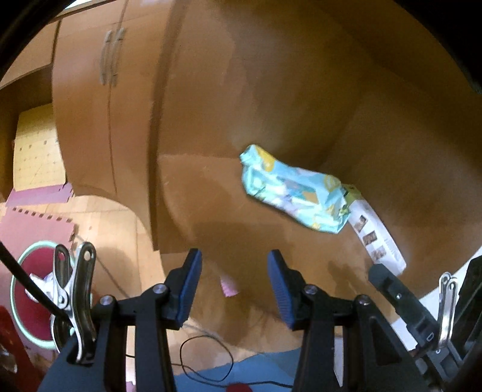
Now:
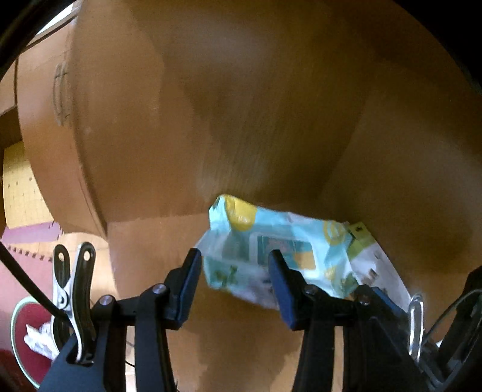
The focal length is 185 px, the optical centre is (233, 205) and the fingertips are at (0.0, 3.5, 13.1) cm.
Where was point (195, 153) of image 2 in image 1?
[241, 108]
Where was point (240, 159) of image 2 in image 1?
[268, 119]
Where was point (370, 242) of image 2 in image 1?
[361, 198]
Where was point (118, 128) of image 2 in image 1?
[194, 79]
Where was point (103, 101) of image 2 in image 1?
[189, 59]
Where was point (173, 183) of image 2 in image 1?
[219, 130]
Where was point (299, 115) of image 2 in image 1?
[311, 98]
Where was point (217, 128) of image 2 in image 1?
[258, 94]
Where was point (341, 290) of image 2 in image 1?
[340, 217]
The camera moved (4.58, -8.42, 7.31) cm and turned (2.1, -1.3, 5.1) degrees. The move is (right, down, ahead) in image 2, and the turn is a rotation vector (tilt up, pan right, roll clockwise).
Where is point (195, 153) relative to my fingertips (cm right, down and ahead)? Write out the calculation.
Same point in image 1: (241, 108)
Lens distortion: noticeable, but triangulation still works here
With the camera's turn undone = (241, 108) rotated by (-2.1, 1.3, -5.1) degrees = (237, 116)
Parallax in x = 237 - 195 = 42 px
Pixels from centre = 237 - 233 = 4 px
Depth = (focal length × move right - pixels from centre × move ahead) / parallax = (185 × 4.58 - 4 × 7.31) / 42 = (847.3 - 29.24) / 42 = 818.06 / 42 = 19.5 cm
Right of the camera ≈ -4.2 cm
Down from the camera ≈ -5.8 cm
Offset = (right, down, depth) - fingertips = (-4.2, -5.8, 19.5) - (0.0, 3.5, 13.1) = (-4.2, -9.3, 6.4) cm
Between the fingers? no
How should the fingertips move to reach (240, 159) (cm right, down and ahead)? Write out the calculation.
Same point in image 1: (268, 119)
Lens distortion: too large to triangulate
Depth by eye ≈ 21.8 cm
Right of the camera ≈ 0.8 cm
Down from the camera ≈ -5.6 cm
Offset = (right, down, depth) - fingertips = (0.8, -5.6, 21.8) - (0.0, 3.5, 13.1) = (0.8, -9.1, 8.7) cm
Between the fingers? no
